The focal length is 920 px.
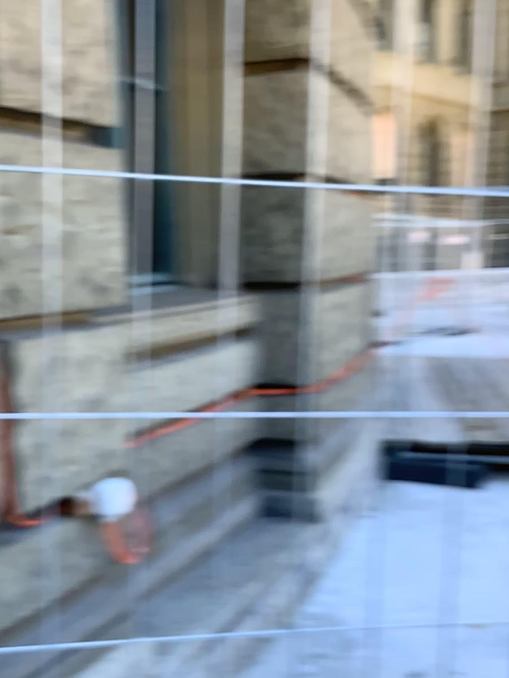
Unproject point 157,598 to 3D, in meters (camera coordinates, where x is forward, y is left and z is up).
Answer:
(3.26, 0.35, -0.94)

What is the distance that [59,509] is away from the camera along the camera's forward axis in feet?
8.27

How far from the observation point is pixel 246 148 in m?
4.42

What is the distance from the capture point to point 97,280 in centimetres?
262

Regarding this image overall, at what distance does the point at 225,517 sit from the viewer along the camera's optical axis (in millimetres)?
4088

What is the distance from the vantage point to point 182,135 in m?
4.31

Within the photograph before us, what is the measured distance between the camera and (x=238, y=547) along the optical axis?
3.96m

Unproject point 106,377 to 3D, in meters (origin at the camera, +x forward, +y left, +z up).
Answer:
(2.92, 0.48, -0.12)

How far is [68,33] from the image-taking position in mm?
2564

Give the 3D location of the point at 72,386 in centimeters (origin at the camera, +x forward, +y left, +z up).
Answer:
(254, 51, -13)

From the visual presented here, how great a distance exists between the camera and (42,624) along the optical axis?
8.04 ft

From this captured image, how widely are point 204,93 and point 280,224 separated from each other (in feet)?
2.43

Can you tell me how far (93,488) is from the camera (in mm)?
2645
